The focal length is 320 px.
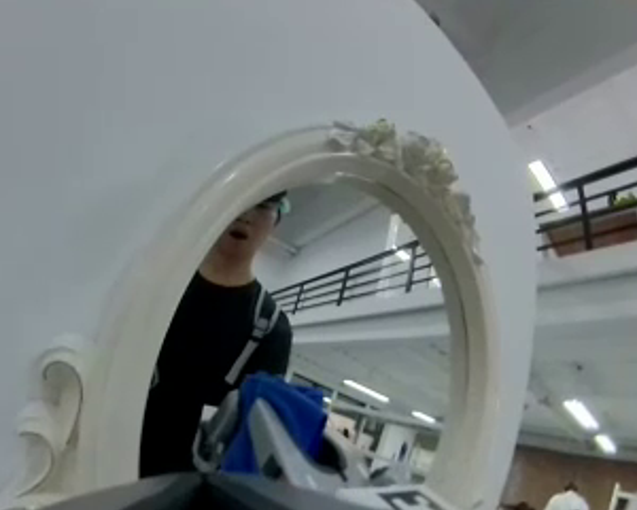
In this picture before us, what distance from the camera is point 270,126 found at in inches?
14.06

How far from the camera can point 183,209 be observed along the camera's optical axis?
26.4 centimetres

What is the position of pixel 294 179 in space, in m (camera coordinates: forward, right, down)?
(0.358, -0.024, -0.082)

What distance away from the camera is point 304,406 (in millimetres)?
259

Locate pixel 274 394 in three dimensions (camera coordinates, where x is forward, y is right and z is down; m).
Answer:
(0.268, -0.033, 0.122)

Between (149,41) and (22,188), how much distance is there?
0.22 metres

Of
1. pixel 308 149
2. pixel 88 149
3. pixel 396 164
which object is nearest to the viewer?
pixel 88 149

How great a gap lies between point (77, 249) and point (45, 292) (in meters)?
0.05

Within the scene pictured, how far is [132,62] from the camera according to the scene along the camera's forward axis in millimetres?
287

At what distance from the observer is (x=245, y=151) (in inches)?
12.44

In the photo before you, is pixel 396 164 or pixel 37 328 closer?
pixel 37 328

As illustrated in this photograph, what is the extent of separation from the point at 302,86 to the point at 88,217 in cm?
31.2

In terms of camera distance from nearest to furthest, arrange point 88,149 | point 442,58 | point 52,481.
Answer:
point 52,481, point 88,149, point 442,58

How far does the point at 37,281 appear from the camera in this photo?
19.2 cm

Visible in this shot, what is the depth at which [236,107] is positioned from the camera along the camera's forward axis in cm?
33.7

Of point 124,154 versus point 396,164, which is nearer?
point 124,154

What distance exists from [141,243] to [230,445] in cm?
21.0

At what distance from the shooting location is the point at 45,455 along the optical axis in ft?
0.48

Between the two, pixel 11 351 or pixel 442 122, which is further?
pixel 442 122

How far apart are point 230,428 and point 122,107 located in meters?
0.34

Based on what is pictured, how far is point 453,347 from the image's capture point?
51.8 cm

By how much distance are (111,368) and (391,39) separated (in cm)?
75.8

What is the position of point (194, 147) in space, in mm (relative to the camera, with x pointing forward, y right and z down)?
(296, -114, -109)
